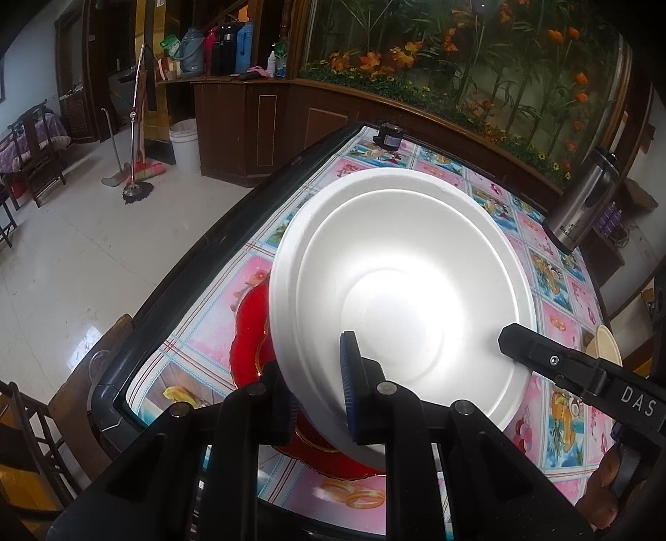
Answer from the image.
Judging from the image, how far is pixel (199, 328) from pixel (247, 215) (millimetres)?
I get 169 millimetres.
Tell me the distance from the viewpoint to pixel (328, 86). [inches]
Close to 42.6 inches.
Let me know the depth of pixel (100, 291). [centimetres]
Depth: 97.0 centimetres.
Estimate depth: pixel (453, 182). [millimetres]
Roughly 499 millimetres from the viewpoint.
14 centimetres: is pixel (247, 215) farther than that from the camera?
Yes.
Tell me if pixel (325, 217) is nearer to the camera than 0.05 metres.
No.
